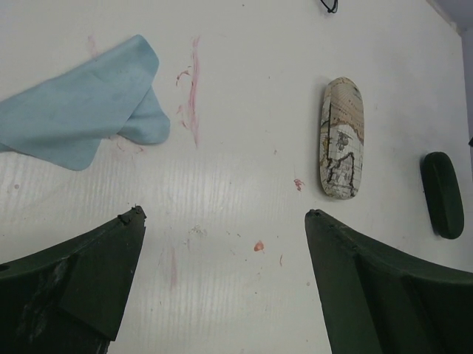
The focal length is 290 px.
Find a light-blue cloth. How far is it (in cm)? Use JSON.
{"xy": [56, 122], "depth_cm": 20.9}
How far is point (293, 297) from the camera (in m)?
0.32
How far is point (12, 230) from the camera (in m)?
0.19
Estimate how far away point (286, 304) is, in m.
0.31
